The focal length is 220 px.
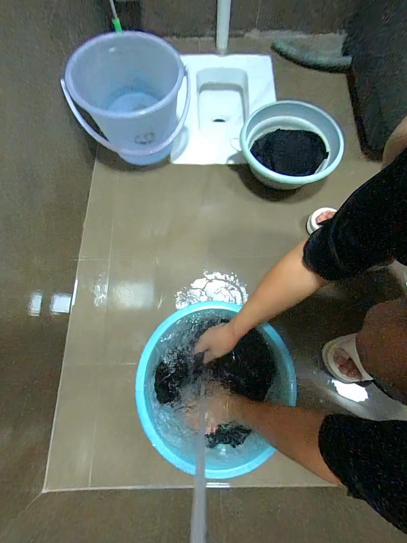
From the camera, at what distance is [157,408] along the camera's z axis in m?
0.471

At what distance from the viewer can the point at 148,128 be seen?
60.7cm

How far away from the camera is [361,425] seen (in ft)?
0.995

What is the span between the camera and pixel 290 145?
723mm

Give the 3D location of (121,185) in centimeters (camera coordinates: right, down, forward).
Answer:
(-27.2, -28.6, 71.6)

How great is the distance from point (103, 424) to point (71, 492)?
5.36 inches

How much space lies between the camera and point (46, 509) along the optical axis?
44.8 centimetres

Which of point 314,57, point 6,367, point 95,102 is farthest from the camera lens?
point 314,57

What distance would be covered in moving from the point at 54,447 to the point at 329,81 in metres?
1.492

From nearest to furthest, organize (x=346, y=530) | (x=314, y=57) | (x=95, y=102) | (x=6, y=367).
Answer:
1. (x=346, y=530)
2. (x=6, y=367)
3. (x=95, y=102)
4. (x=314, y=57)

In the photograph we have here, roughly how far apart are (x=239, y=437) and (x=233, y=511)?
146 millimetres

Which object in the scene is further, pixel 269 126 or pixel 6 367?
pixel 269 126

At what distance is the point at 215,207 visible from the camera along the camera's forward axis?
0.754 meters

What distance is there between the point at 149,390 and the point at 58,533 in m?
0.281

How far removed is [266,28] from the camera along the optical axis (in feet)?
2.823

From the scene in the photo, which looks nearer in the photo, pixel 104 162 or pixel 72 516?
pixel 72 516

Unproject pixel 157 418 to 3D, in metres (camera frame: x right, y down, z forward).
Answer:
(-0.098, 0.316, 0.463)

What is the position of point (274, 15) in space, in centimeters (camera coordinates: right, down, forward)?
(26.5, -94.9, 79.7)

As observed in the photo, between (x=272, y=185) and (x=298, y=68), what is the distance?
516mm

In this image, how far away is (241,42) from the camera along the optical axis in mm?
947

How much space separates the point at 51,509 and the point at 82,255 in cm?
58.1

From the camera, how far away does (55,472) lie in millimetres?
505

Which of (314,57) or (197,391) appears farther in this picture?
(314,57)
